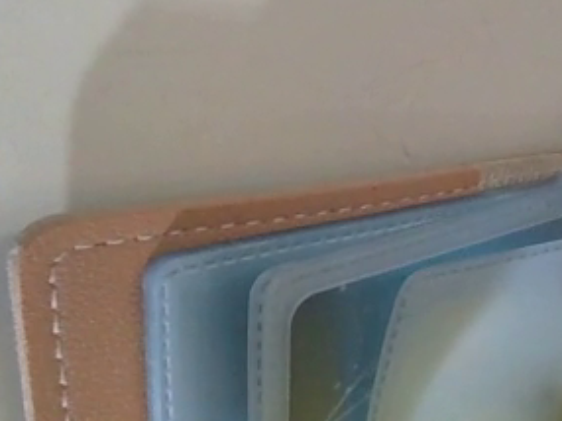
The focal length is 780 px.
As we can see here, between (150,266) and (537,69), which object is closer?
(150,266)

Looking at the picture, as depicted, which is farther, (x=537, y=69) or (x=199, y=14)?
(x=537, y=69)

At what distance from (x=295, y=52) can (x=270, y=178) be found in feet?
0.049

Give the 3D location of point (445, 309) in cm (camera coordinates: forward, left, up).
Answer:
(9.9, -2.2, -1.3)

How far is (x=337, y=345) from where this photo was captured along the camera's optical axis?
0.306ft

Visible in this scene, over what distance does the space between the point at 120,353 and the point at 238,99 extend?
3.1cm

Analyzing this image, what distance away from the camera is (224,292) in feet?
0.288

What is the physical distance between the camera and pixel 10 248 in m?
0.083

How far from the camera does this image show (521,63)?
0.350 feet

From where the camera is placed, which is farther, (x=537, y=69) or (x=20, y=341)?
(x=537, y=69)

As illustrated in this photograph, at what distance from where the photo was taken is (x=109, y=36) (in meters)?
0.081

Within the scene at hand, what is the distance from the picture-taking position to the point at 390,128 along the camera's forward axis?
0.100m

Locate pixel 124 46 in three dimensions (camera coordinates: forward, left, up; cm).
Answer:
(8.2, 1.5, 1.6)

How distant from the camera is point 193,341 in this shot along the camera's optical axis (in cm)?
8.7

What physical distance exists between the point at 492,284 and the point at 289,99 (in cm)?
3.7

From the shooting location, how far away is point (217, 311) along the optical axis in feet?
0.288

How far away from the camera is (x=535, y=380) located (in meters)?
0.113

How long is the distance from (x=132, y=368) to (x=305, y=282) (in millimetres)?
21

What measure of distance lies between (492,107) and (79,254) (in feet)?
0.191

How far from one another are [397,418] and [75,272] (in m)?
0.045

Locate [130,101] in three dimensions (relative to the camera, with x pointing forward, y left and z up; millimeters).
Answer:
(84, 15, 11)
